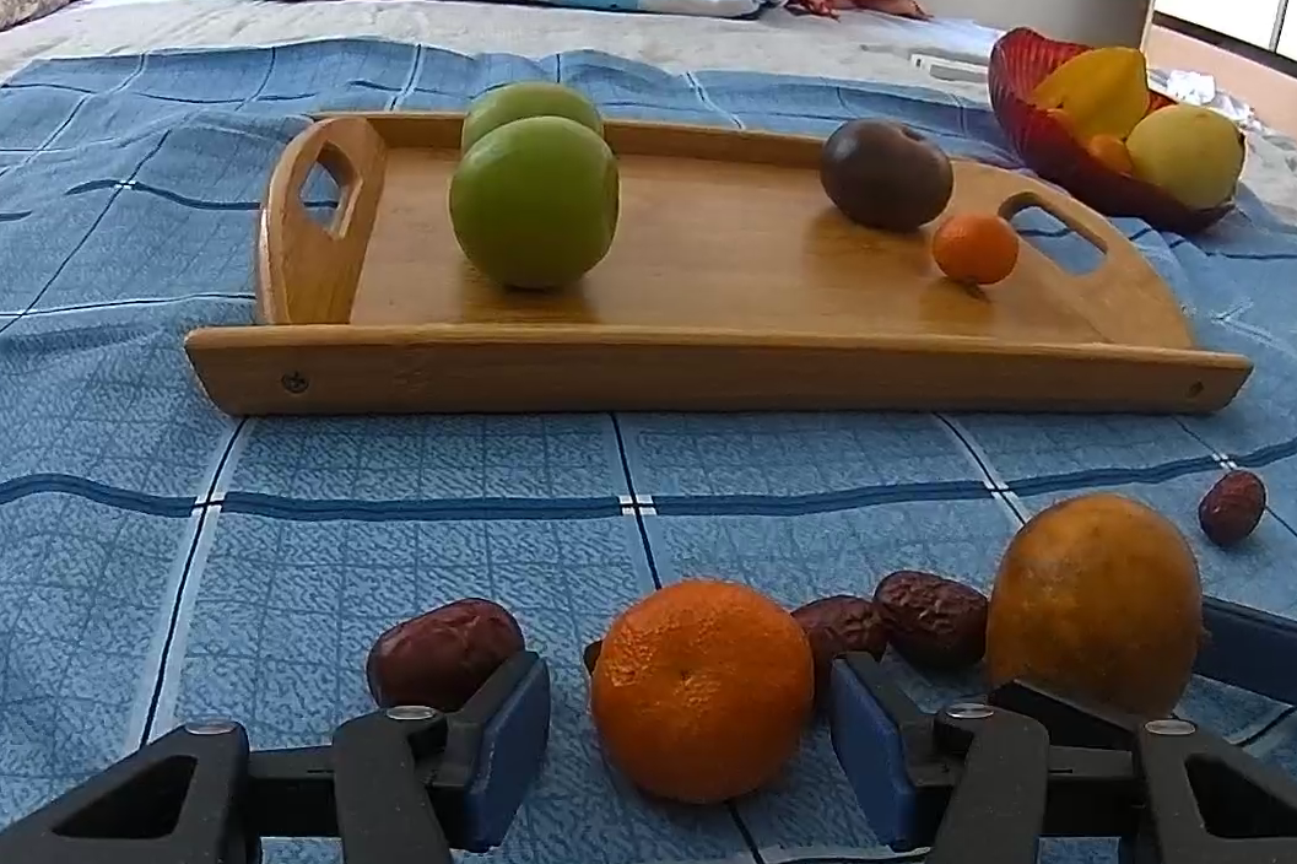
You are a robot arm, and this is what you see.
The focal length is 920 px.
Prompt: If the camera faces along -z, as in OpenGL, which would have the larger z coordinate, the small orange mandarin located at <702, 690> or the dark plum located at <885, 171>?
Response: the small orange mandarin

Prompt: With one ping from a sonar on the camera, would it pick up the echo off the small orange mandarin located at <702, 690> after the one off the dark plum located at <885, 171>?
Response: no

